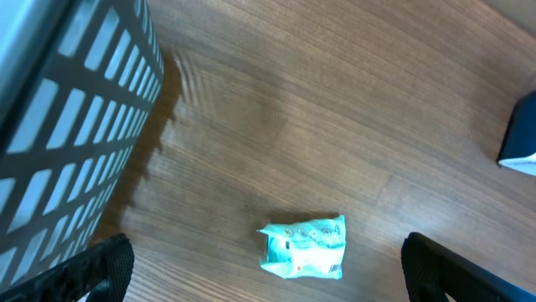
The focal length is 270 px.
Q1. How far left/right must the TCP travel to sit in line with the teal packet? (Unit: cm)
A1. right by 4.4

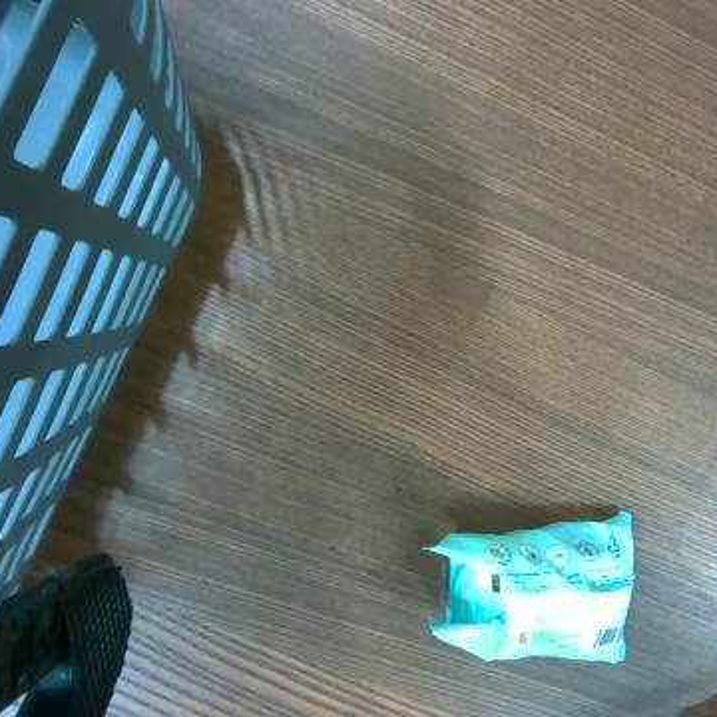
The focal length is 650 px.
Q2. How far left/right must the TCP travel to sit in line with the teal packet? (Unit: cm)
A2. right by 4.1

